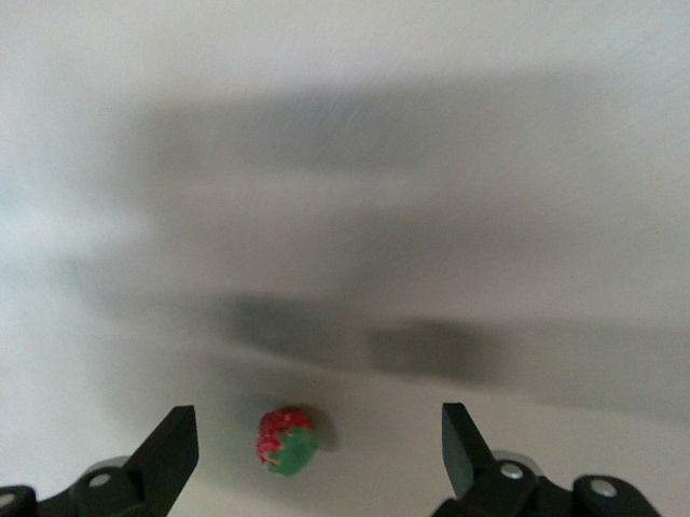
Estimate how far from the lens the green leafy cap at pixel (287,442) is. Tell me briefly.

Somewhere near 21.2 cm.

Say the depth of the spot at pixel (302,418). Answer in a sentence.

I'd say 22.4 cm.

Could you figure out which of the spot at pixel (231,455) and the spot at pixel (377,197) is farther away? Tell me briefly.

Probably the spot at pixel (231,455).

